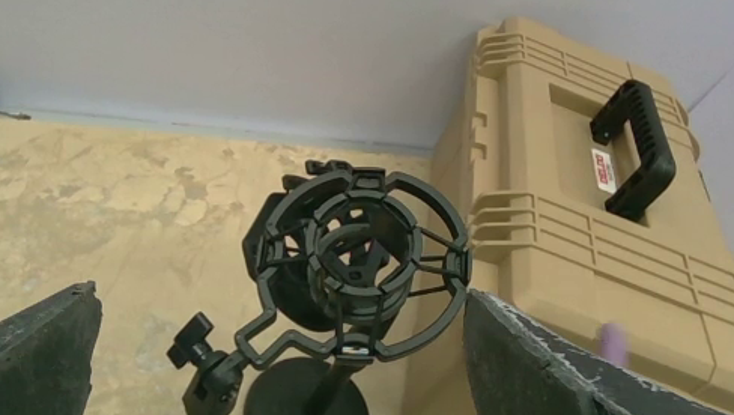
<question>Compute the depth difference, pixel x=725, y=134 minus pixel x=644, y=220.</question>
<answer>40.0 centimetres</answer>
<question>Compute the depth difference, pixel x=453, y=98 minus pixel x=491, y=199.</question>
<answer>32.2 centimetres</answer>
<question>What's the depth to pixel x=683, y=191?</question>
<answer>60.0 centimetres</answer>
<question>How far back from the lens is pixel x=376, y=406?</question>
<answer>58.7 centimetres</answer>
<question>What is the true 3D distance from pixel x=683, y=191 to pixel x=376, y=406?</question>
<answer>33.6 centimetres</answer>
